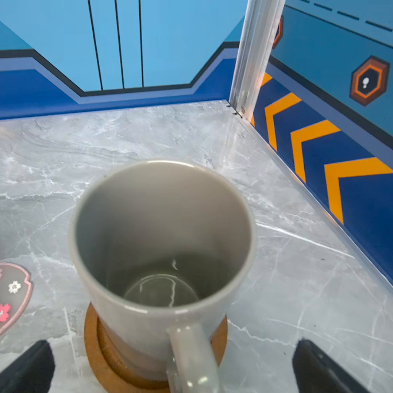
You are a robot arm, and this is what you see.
Tell me the gap between the fingertips and the brown coaster at pixel (111, 371). Give it in inches. Answer in JSON. Answer: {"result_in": 3.8}
If you want to line up with the flower coaster at pixel (1, 288), is it a left or a right move? Answer in JSON. Answer: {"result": "left"}
How much more forward travel do the fingers need to be level with the flower coaster at pixel (1, 288) (inches)? Answer in JSON. Answer: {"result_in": 3.9}
